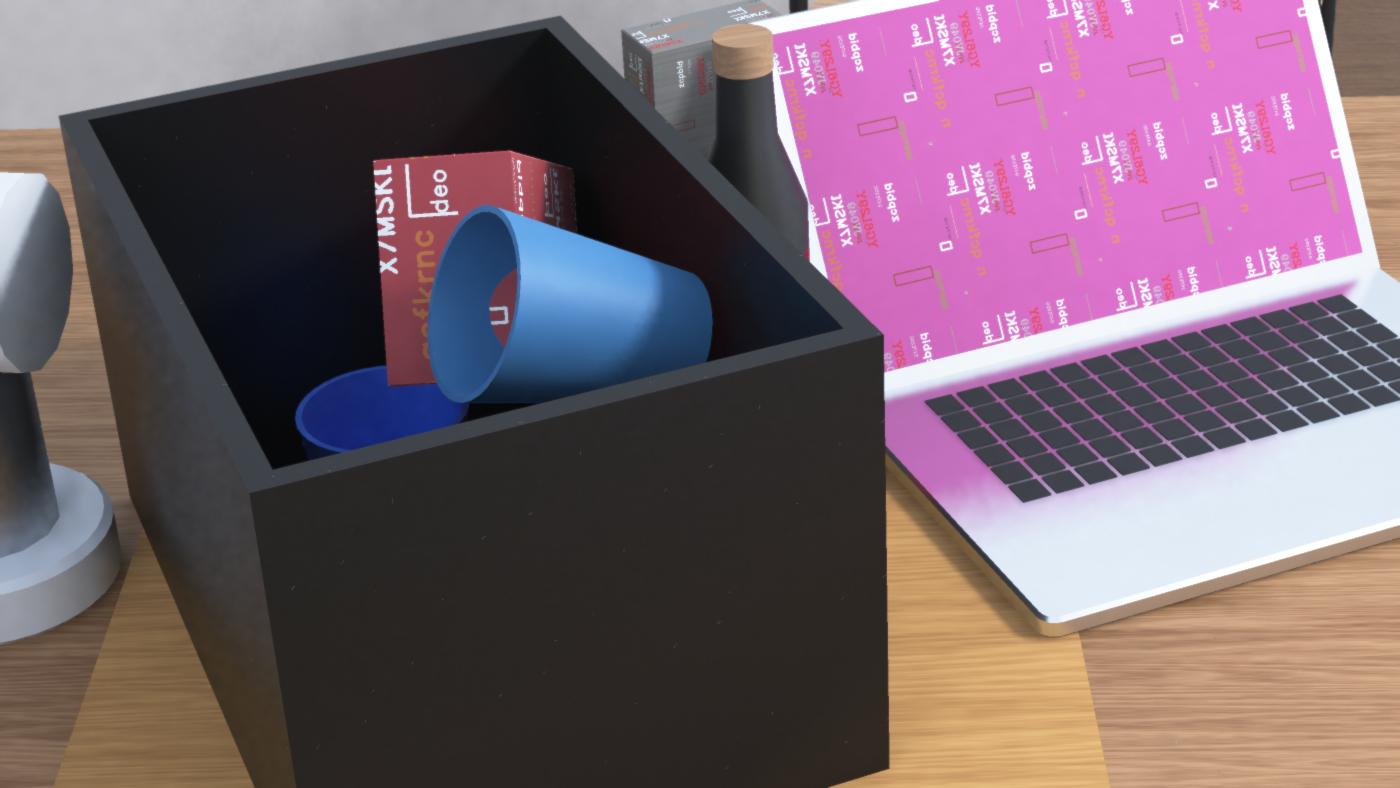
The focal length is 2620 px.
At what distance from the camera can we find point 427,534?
3.296 ft

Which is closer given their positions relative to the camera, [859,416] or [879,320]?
[859,416]

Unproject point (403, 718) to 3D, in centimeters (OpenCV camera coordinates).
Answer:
(-11.8, 12.9, 104.1)

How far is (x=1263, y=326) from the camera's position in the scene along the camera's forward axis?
1.456 meters

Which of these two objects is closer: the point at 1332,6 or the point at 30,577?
the point at 30,577

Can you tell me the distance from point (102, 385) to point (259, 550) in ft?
1.779

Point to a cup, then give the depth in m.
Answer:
[560,313], 1.113 m

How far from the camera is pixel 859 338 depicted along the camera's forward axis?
1.044 meters

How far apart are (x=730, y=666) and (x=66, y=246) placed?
1.324 ft

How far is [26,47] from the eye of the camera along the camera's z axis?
3.479m

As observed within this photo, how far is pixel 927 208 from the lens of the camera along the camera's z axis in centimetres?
142.9

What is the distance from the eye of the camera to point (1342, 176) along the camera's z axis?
150.8 centimetres

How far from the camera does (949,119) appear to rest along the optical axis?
1436 mm

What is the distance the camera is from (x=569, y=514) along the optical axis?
1026 mm

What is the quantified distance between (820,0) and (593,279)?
160.8cm

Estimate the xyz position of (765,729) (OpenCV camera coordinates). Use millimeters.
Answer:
(28, 143, 1118)

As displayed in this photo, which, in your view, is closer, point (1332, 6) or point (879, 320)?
point (879, 320)

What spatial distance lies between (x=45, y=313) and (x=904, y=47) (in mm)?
487
